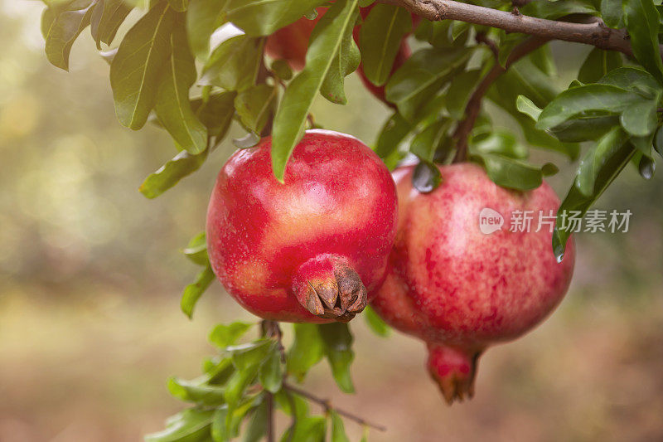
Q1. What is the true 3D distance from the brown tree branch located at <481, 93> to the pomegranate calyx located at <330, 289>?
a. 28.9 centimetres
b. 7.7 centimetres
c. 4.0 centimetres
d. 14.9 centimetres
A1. d

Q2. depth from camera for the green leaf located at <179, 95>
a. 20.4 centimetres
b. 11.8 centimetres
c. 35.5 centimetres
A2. c

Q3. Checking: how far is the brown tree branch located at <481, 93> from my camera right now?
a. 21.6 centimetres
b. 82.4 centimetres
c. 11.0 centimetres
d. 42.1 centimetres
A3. d

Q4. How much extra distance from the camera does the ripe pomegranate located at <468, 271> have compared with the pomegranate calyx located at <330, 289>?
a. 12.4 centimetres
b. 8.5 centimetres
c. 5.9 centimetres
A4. c

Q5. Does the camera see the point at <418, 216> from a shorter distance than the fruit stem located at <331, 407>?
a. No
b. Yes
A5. b

